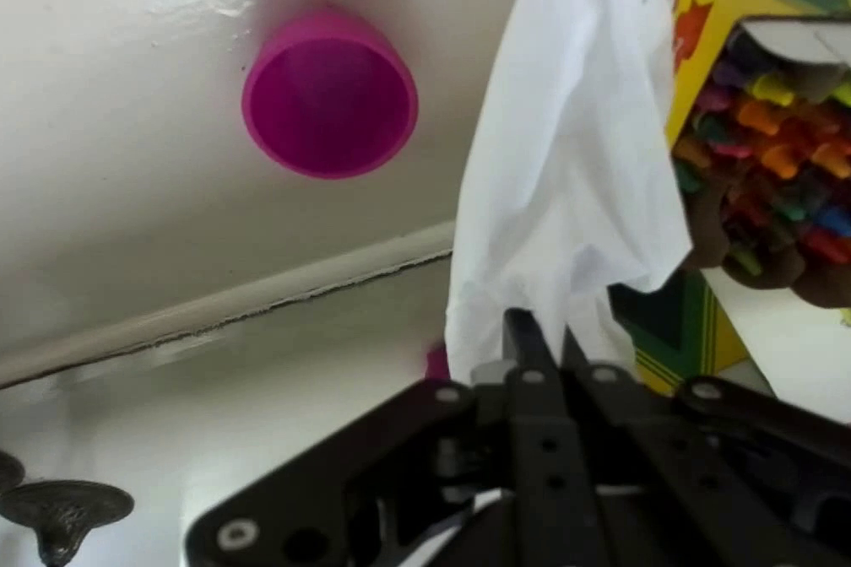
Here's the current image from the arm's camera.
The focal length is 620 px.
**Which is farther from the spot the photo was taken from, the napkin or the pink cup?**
pink cup

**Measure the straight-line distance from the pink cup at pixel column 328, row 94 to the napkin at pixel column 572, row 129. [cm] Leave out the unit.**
11.7

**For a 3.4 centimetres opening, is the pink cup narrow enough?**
no

